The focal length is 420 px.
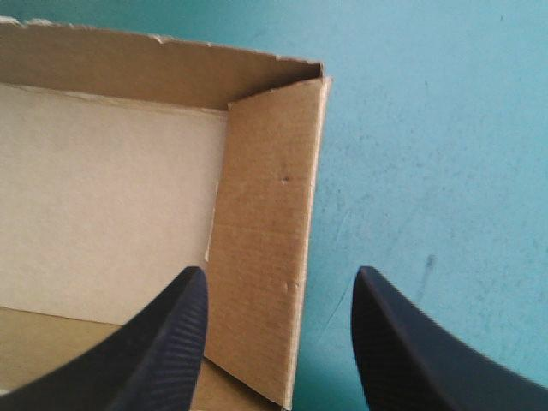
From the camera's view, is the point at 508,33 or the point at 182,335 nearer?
the point at 182,335

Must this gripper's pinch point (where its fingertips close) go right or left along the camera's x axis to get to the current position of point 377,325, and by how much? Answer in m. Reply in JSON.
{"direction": "right", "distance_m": 0.022}

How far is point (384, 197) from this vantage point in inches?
13.05

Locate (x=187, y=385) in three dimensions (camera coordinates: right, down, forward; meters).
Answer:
(-0.020, 0.047, 0.100)

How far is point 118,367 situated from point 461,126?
0.328 meters

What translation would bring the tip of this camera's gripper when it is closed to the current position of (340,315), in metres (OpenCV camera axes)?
(0.050, 0.066, 0.199)

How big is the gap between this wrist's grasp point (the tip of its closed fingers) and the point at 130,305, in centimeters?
21.7

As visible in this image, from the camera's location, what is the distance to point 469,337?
317 mm

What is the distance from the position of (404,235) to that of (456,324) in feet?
0.246

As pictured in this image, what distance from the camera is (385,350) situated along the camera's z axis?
0.091 metres

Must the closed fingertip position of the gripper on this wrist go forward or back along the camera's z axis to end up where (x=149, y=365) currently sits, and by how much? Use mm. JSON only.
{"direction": "back", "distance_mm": 50}

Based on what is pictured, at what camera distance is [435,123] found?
338 millimetres

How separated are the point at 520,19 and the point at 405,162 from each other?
0.154 m

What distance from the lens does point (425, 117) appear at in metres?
0.339

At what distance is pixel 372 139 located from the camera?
0.338 m

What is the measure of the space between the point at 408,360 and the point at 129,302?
0.267 meters

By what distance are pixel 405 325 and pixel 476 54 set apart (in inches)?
12.72

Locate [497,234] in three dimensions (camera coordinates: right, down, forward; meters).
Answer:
(0.171, 0.037, 0.326)

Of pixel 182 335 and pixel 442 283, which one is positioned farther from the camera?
pixel 442 283

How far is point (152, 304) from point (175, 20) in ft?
1.040

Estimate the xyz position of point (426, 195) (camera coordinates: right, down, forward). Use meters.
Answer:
(0.120, 0.008, 0.331)

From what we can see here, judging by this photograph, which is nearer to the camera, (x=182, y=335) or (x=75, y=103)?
(x=182, y=335)

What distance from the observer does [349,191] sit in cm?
33.3

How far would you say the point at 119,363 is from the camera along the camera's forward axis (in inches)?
2.87

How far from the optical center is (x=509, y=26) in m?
0.349
